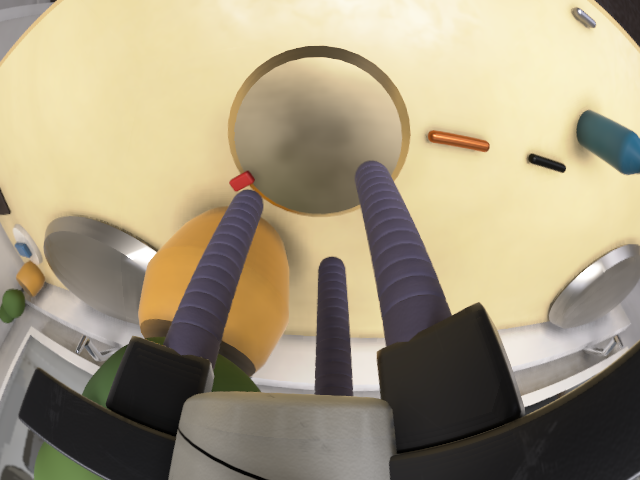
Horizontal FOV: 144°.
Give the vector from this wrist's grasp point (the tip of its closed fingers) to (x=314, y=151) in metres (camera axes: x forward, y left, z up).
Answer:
(0.020, 0.002, 0.043)

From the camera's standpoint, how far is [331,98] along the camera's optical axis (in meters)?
0.137

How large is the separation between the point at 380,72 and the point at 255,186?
117mm

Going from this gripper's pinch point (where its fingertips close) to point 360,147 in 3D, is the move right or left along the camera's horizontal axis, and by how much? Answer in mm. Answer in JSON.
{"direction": "right", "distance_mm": 28}

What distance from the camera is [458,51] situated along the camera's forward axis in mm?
202

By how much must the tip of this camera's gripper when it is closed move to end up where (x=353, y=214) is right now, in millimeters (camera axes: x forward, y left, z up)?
(214, -49, 21)

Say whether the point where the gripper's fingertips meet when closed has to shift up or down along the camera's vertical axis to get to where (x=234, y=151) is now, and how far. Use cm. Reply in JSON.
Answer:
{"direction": "up", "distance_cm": 4.7}

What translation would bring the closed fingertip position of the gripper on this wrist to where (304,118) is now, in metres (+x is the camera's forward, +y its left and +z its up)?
(0.006, 0.008, 0.061)

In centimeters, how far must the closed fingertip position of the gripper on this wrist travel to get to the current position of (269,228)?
22.8

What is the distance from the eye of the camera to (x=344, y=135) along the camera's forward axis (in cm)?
15.2

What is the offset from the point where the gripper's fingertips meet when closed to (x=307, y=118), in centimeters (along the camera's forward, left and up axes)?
(0.6, 0.6, 6.1)

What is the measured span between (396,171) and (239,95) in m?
0.119

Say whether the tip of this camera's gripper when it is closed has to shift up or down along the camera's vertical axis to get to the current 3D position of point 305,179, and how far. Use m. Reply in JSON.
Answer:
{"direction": "up", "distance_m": 0.027}

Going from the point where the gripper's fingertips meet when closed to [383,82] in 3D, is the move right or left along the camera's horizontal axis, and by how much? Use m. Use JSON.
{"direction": "right", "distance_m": 0.040}

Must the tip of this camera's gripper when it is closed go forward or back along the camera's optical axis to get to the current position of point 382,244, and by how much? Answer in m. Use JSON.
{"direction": "back", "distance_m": 0.070}

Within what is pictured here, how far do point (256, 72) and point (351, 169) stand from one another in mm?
91

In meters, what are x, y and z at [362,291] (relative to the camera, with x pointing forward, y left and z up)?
(0.459, -0.079, -0.095)

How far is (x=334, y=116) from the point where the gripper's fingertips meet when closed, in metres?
0.063

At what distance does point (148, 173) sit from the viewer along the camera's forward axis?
32.1 cm

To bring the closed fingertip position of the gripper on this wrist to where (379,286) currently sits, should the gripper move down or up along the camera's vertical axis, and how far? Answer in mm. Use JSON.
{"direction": "down", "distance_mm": 27}
